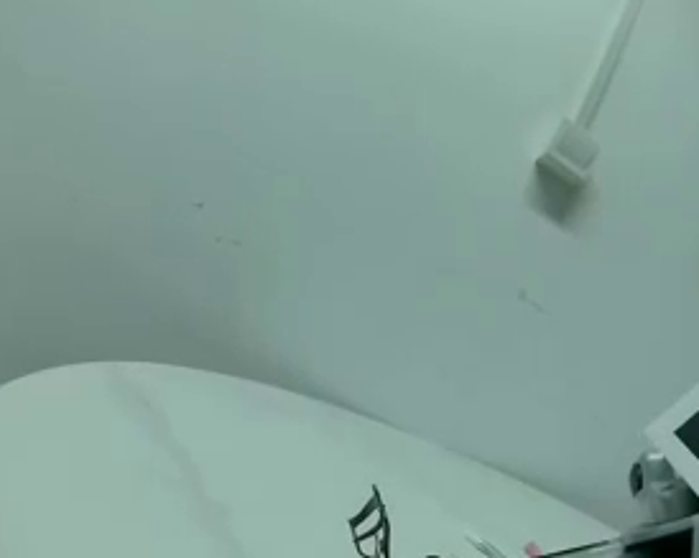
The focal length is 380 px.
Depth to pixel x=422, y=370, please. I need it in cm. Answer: 63.6 cm
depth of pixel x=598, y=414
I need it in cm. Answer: 62.9 cm
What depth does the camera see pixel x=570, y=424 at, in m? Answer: 0.629 m
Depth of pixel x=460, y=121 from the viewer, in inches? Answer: 25.0 in
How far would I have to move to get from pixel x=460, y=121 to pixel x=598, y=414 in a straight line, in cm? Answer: 60.6 cm
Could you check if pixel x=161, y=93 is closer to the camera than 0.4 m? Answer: no
